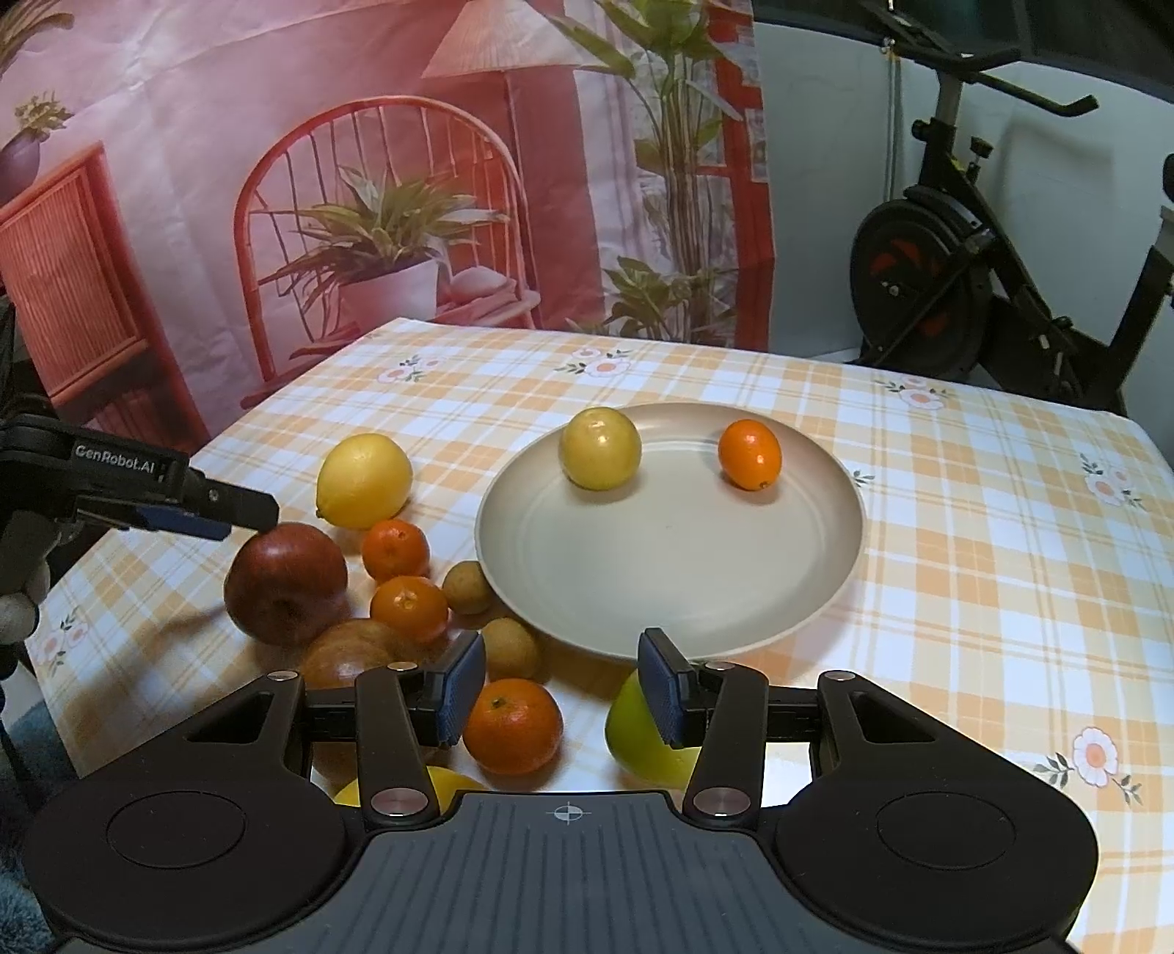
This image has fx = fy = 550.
<question>Which one's nearer, the beige plate or the tangerine?</question>
<answer>The tangerine is closer.</answer>
<question>Which one's nearer, the lemon or the red apple?</question>
<answer>The red apple is closer.</answer>
<question>Which one's nearer, the exercise bike or the small orange fruit seen at (x=749, y=453)?</question>
<answer>The small orange fruit is closer.</answer>
<question>Camera-to-yellow-green fruit seen at (x=600, y=448) range?</question>
<answer>It's 298 millimeters away.</answer>
<question>How wide is the yellow-green fruit seen at (x=600, y=448), for grasping purposes?</question>
<answer>Something like 47 millimeters.</answer>
<question>distance from camera to the orange checked cloth?</question>
<answer>Roughly 259 millimeters.</answer>
